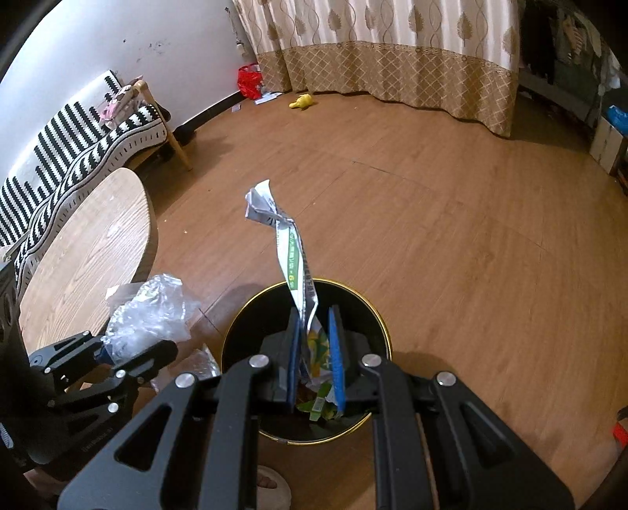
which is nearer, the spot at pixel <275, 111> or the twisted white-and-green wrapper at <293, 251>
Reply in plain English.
The twisted white-and-green wrapper at <293, 251>, by the look of it.
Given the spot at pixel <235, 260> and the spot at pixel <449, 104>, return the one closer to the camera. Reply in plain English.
The spot at pixel <235, 260> is nearer the lens.
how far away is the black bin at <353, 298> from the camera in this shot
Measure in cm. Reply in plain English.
Looks like 33.9 centimetres.
